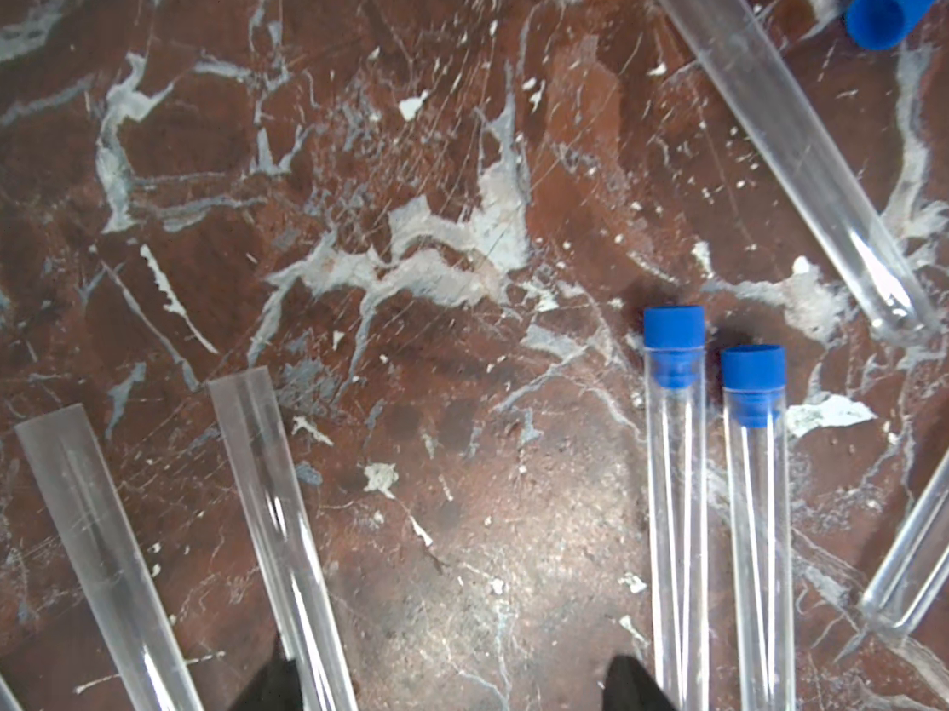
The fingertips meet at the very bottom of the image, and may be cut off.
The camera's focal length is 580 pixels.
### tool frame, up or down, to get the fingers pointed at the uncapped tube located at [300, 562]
Down.

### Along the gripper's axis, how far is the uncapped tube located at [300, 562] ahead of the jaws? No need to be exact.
Roughly 60 mm.

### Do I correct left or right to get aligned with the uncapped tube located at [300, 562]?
Left.

